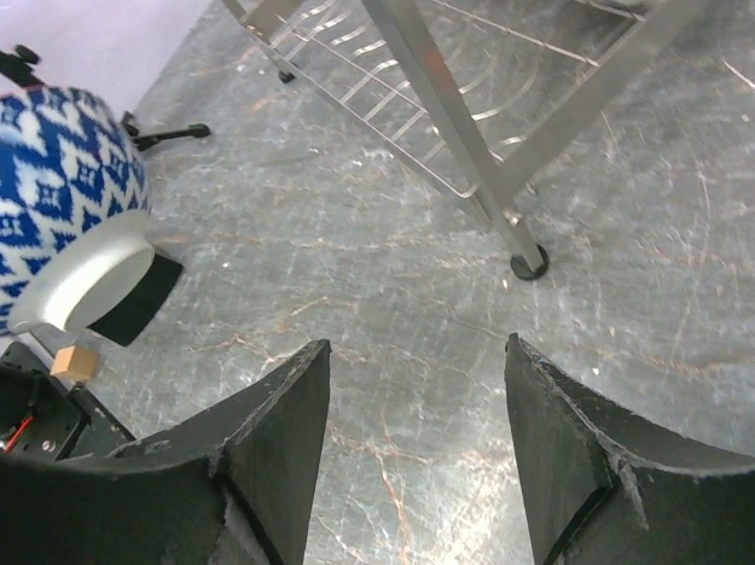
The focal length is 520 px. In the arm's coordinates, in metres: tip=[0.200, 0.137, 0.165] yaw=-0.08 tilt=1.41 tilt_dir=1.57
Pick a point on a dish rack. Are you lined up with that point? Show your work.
Dish rack: at (551, 53)
Going straight down, the gripper lands at: (553, 453)
Error right in the picture: about 0.036 m
Error up in the picture: about 0.293 m
Picture right, in the arm's axes = (cos(yaw), sin(yaw)) = (cos(-0.08), sin(-0.08)) = (0.997, -0.080)
Picture up, in the arm's axes = (-sin(yaw), cos(yaw)) = (0.080, 0.997)
Move = error right * picture right + error up * picture up = 0.036 * (0.997, -0.080) + 0.293 * (0.080, 0.997) = (0.059, 0.289) m
Goal = tip + move = (0.200, 0.137) + (0.059, 0.289) = (0.259, 0.426) m
Length of the move = sqrt(0.059^2 + 0.289^2) = 0.295 m
Lined up (within 0.02 m)? 0.295 >= 0.02, so no
